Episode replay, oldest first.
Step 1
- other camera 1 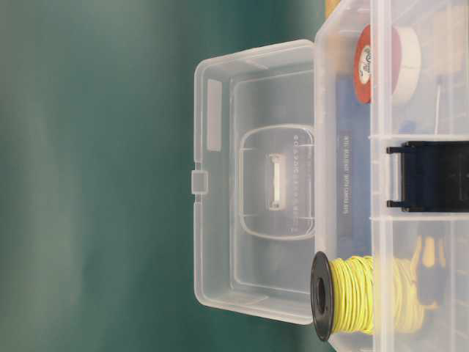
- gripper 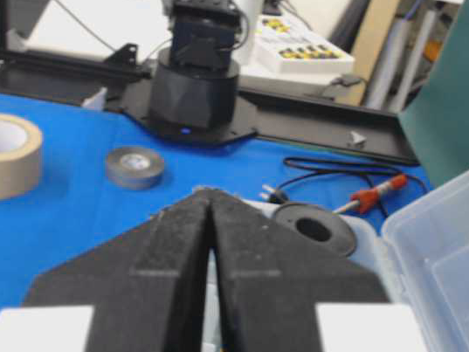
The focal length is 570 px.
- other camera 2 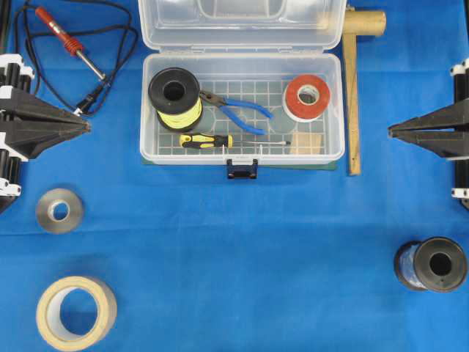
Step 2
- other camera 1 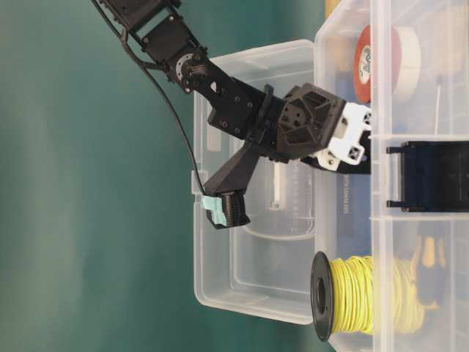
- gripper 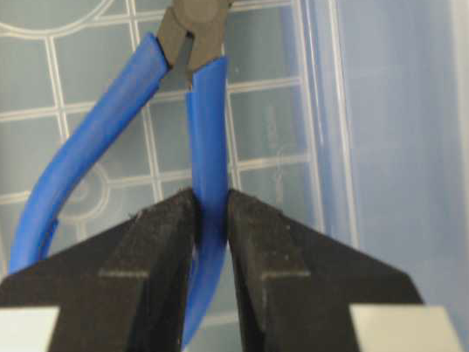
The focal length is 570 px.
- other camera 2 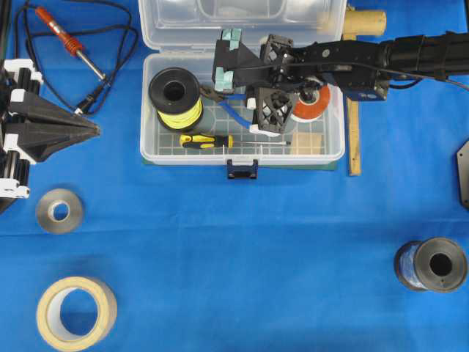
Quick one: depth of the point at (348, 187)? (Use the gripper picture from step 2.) About 0.193 m
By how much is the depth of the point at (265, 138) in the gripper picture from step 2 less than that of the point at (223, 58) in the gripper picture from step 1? 0.571 m
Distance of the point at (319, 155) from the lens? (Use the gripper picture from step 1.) About 0.812 m
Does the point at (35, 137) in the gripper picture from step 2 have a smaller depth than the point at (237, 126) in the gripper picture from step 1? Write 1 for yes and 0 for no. 1
